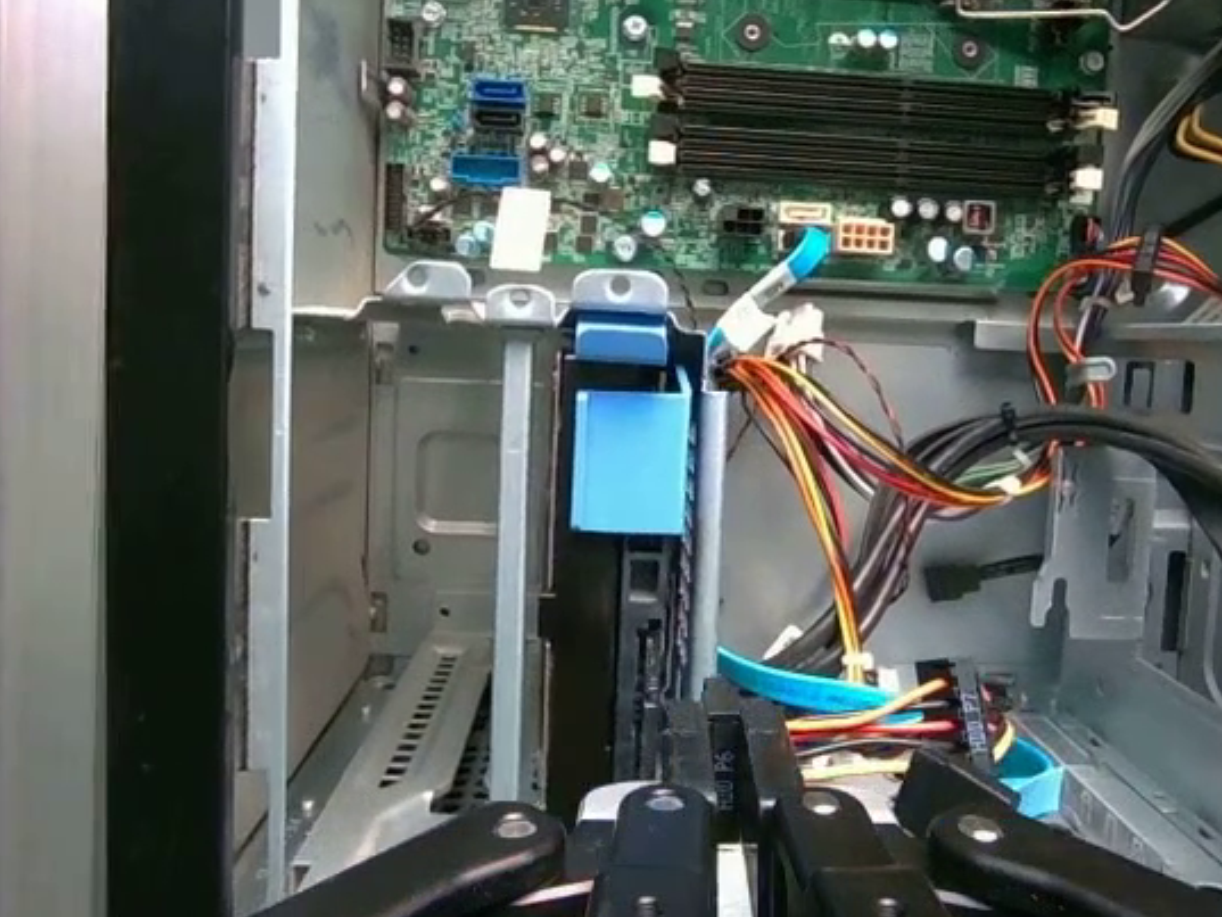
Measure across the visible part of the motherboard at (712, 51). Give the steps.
True size ~ 24.5 cm
Endpoints: (385, 35), (1103, 71)
Size in pixels = sqrt((1103 - 385)**2 + (71 - 35)**2) = 719 px
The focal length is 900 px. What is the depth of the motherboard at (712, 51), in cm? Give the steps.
Depth = focal length * true size / size in pixels = 900 * 24.5 / 719 = 30.7 cm
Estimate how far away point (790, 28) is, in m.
0.305
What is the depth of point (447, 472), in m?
0.322
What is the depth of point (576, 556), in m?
0.173
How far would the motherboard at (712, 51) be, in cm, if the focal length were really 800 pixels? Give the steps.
Depth = focal length * true size / size in pixels = 800 * 24.5 / 719 = 27.3 cm
